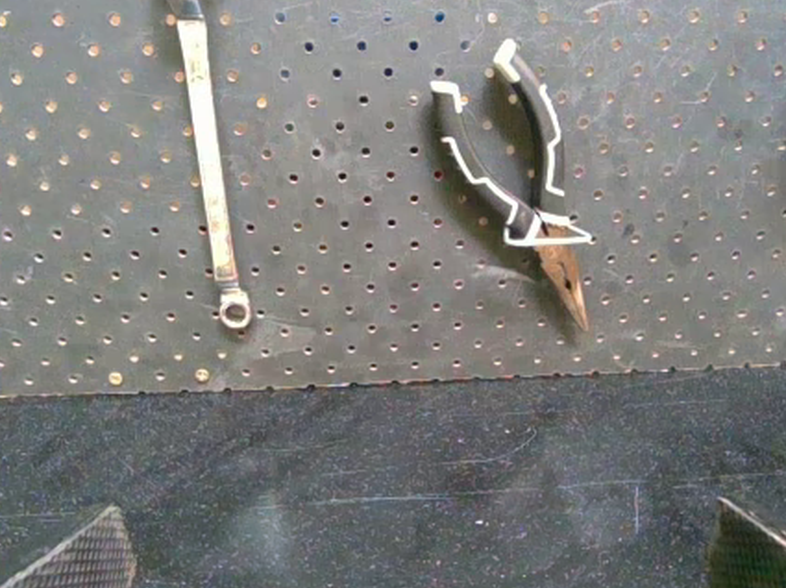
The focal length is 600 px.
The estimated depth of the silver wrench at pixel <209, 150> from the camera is 0.31 meters.
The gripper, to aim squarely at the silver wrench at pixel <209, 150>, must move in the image up.
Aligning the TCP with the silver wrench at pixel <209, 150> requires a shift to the left.
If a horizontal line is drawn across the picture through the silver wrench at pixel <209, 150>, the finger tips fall below it.
